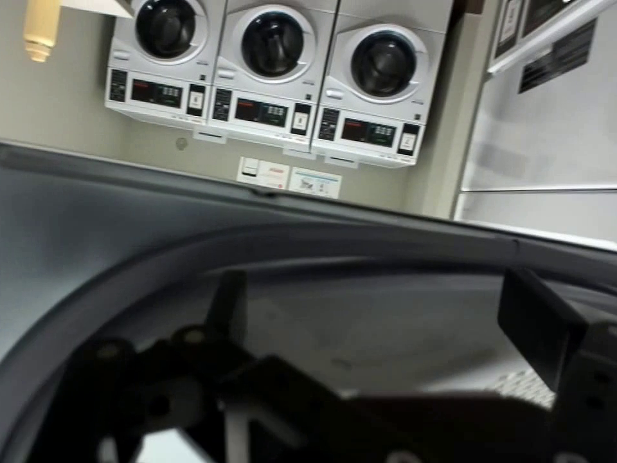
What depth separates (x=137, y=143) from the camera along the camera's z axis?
331.0 cm

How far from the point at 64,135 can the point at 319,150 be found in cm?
149.9

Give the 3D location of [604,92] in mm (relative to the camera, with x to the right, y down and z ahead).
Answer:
(407, -192, 676)

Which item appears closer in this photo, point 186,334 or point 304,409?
point 304,409

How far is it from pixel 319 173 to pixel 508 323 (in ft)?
11.270

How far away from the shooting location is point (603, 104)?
2.209 ft

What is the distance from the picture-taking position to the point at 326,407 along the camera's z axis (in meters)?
0.085

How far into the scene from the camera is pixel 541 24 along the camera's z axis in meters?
0.911

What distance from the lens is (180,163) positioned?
340.5 cm

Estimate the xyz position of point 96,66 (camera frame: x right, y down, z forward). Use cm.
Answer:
(-125.5, -97.4, 272.4)

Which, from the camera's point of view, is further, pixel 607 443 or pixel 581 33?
pixel 581 33

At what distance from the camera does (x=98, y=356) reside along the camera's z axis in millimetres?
102

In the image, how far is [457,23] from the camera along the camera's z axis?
305.5cm

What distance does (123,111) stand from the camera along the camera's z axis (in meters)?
2.864

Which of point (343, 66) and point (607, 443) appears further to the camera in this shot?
point (343, 66)

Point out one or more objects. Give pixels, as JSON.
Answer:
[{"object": "door", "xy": [73, 225]}]

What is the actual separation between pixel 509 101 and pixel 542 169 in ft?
0.881

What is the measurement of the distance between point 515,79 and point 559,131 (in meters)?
0.286
